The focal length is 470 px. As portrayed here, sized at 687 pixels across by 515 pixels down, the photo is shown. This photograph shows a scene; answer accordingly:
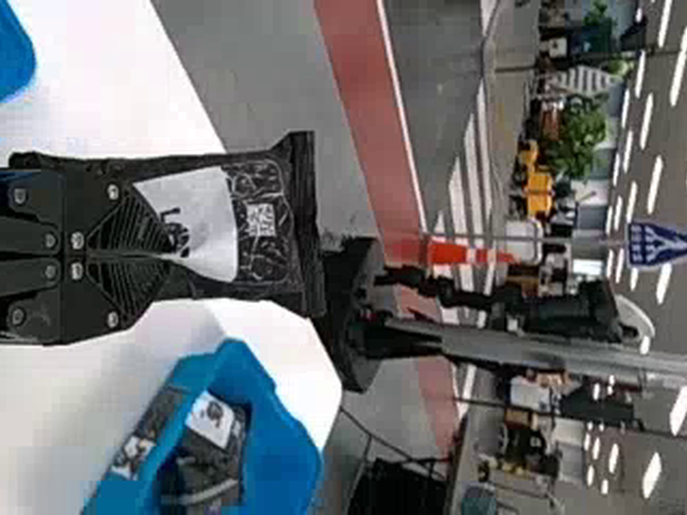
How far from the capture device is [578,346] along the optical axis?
1821mm

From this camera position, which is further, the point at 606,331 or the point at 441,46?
the point at 441,46

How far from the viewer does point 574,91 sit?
418.40 inches

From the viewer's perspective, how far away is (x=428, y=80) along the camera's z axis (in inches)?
160.78

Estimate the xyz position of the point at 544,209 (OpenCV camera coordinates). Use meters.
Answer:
(3.692, -0.898, 8.794)

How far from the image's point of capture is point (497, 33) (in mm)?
7029

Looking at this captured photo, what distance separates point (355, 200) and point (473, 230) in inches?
155.73

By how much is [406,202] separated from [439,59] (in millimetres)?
1629

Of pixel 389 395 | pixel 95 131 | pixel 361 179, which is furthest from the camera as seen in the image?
pixel 389 395

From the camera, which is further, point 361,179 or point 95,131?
point 361,179

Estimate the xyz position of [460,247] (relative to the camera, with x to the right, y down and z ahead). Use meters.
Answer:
(1.019, -0.086, 4.151)

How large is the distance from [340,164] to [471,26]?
4109 millimetres

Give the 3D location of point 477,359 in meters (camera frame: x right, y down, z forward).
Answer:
(0.591, 0.453, 2.098)

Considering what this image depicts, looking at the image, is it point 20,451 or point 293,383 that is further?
point 293,383

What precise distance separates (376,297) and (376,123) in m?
1.397

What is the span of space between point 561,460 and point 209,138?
384.09 inches

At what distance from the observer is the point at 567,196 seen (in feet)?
37.881

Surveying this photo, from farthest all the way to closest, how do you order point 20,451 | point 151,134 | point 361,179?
point 361,179
point 151,134
point 20,451

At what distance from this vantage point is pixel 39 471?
366 millimetres

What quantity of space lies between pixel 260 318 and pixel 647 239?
143.25 inches

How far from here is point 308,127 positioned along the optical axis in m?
2.248

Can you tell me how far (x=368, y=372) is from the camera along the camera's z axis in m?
2.160

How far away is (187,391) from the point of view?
0.441 metres
